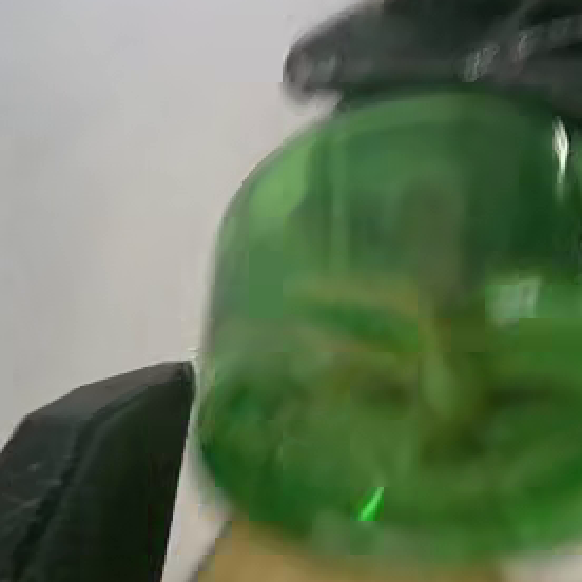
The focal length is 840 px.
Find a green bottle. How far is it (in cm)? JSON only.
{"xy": [448, 380], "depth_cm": 8.5}
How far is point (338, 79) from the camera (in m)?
0.088
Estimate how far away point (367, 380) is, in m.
0.086
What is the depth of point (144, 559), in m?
0.082
